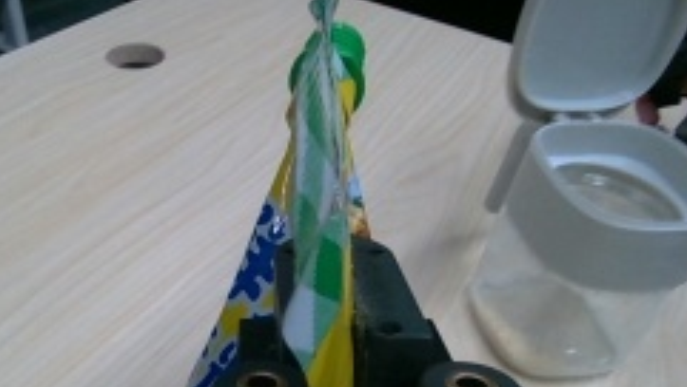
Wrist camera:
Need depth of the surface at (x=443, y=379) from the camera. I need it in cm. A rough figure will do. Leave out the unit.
7
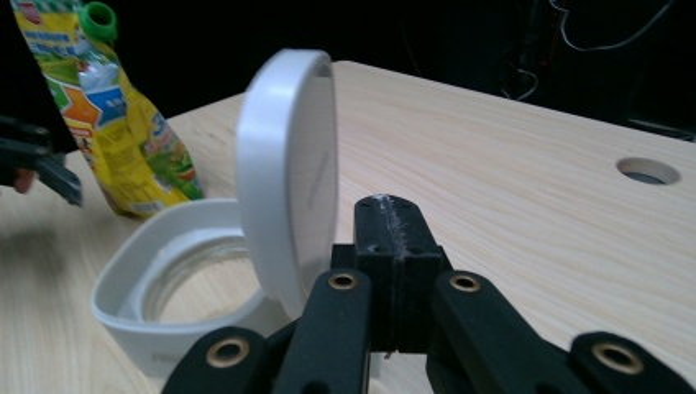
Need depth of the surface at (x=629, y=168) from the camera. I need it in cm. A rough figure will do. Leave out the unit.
36
